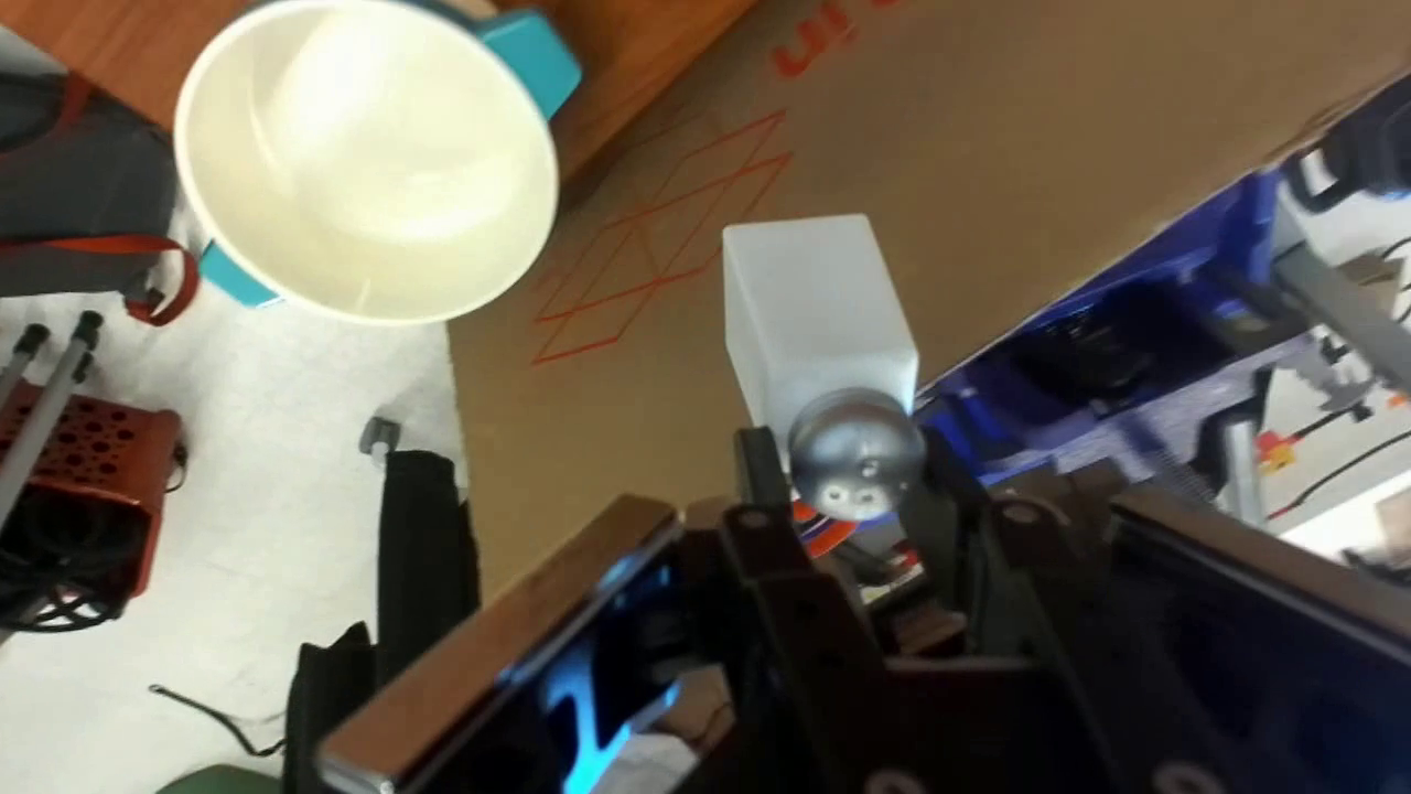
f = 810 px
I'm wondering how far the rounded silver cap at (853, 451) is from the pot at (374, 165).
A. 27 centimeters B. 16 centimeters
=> A. 27 centimeters
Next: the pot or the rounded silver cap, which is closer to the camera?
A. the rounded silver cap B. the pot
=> A. the rounded silver cap
